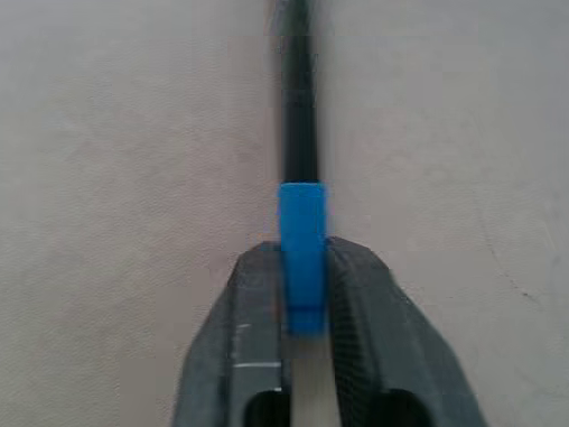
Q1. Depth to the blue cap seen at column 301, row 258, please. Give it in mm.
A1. 94 mm

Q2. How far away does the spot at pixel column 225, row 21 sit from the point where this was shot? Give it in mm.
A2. 113 mm

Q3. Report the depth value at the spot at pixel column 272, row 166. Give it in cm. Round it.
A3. 10 cm

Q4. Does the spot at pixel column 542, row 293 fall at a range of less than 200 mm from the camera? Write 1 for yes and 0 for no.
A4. 1

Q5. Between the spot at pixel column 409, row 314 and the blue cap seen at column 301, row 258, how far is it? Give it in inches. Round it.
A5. 1 in

